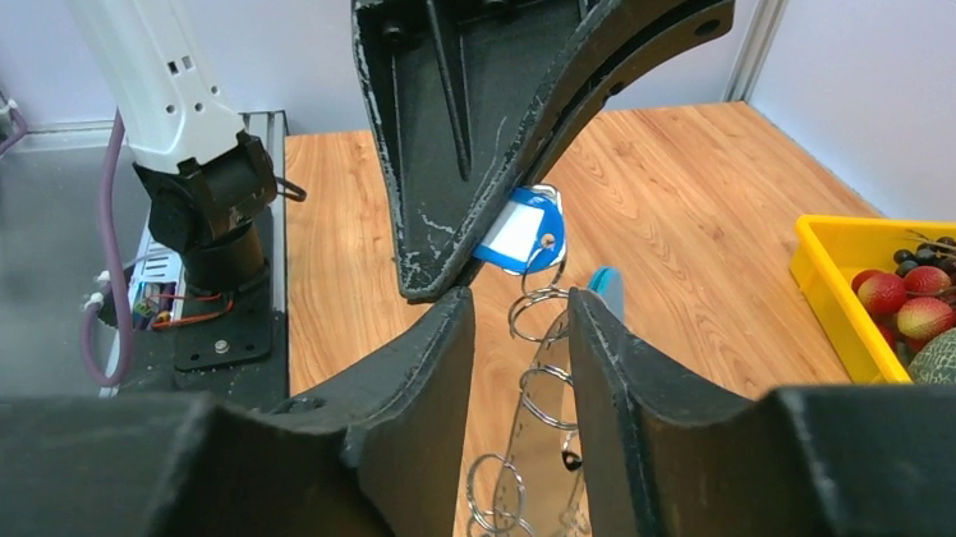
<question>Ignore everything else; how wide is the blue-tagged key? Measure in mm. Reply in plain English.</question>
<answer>I'd put it at 20 mm.</answer>
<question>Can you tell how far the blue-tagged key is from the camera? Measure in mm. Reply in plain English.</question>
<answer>146 mm.</answer>
